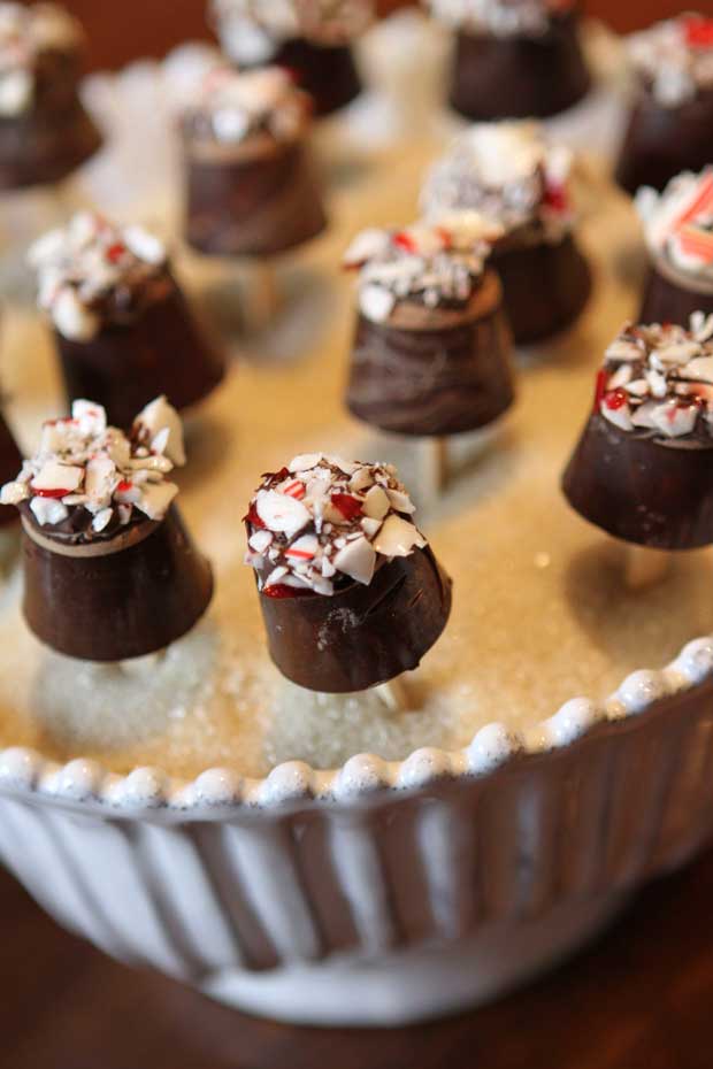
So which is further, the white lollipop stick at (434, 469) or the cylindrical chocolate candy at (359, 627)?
The white lollipop stick, it's more distant.
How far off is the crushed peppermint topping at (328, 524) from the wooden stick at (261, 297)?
Estimated: 15.7 cm.
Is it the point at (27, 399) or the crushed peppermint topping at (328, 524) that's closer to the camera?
the crushed peppermint topping at (328, 524)
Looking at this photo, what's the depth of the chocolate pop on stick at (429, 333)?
I'd say 43.1 cm.
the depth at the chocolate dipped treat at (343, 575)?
About 37.1 cm.
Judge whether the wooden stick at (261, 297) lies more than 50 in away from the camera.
no
